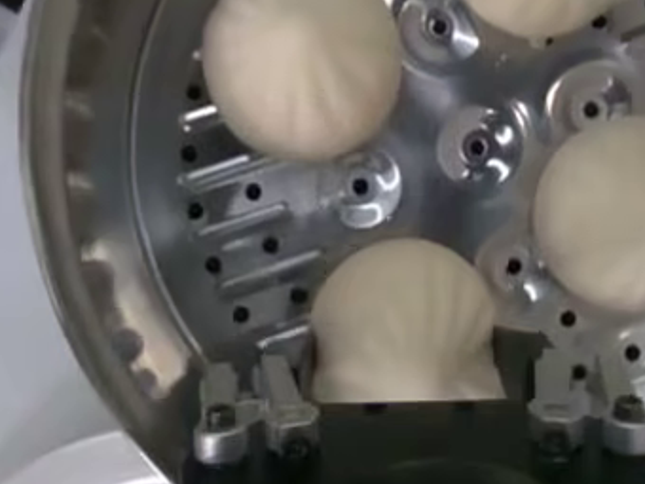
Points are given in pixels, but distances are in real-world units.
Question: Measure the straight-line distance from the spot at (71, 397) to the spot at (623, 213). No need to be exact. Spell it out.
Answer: Three hundred fifty-six millimetres

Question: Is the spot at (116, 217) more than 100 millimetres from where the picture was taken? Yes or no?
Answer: Yes

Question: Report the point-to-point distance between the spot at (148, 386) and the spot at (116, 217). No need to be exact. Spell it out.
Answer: Sixty-three millimetres

